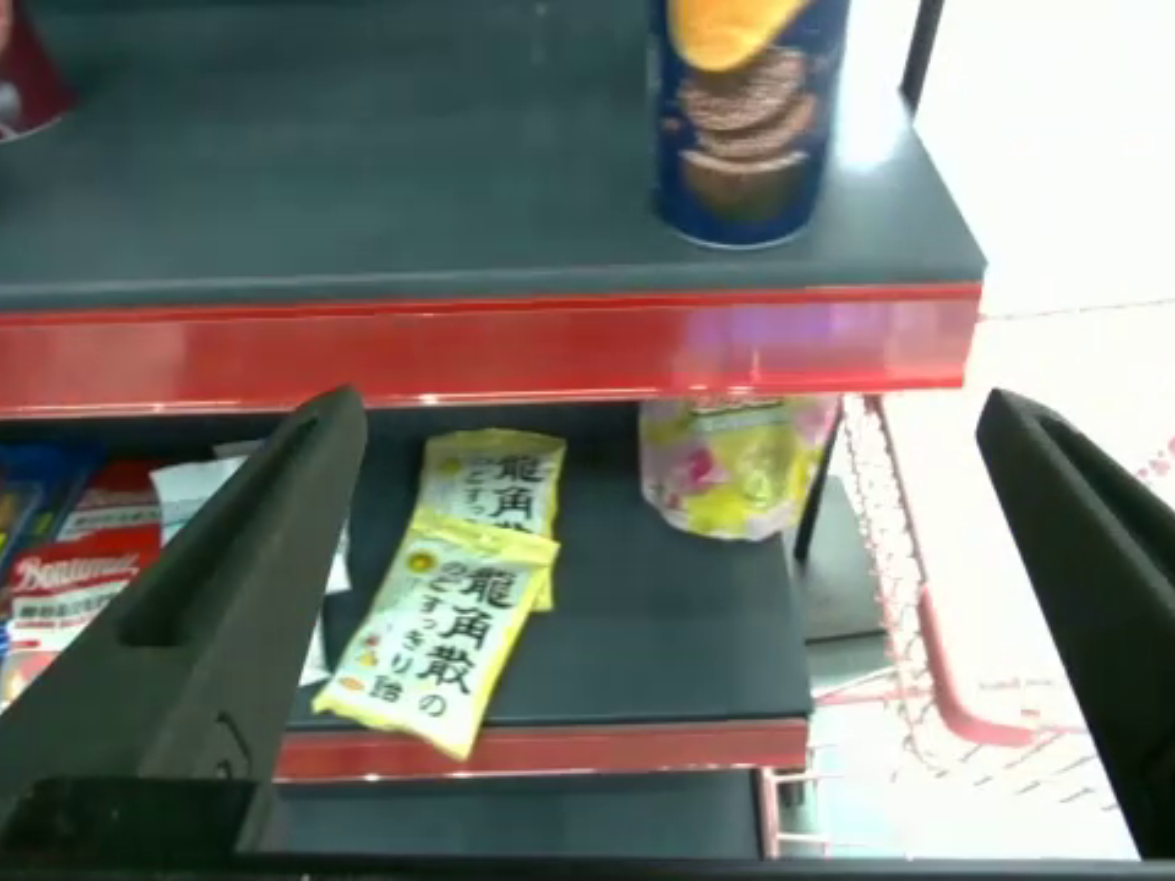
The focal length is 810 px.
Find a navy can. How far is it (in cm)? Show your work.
Pixel: (747, 52)
Edges: (657, 123), (831, 123)
Size in pixels = 831 - 657 = 174 px
Physical size ≈ 5.8 cm
Depth = focal length × physical size / size in pixels = 810 × 5.8 / 174 = 27.0 cm
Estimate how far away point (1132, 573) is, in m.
0.088
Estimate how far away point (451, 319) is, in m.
0.295
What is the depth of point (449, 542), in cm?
70.1
